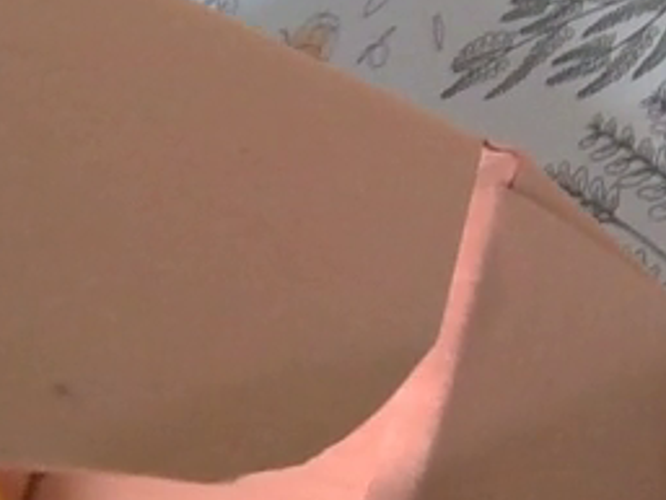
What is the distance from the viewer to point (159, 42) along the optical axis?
0.077 meters

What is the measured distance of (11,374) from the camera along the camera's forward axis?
0.074m

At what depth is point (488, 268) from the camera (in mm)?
101

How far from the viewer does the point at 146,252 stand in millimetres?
79

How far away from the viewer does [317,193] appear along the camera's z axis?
0.088 m

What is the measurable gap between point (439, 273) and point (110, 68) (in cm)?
3.8

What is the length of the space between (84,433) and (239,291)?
0.055 feet

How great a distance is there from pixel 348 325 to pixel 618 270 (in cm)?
3.9

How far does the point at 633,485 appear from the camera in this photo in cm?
11.4

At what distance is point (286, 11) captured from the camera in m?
0.223

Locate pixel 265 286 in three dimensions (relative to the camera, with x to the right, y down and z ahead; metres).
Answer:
(-0.006, 0.003, 0.086)

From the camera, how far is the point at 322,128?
0.088m

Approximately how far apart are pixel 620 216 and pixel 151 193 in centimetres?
8.1

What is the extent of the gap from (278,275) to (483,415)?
2.7 centimetres

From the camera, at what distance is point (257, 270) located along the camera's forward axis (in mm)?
85

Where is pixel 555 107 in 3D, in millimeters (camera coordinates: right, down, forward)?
(35, -22, 156)

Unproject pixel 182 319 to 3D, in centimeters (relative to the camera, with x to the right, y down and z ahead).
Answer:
(-1.2, 0.6, 8.2)

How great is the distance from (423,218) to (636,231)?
0.173ft
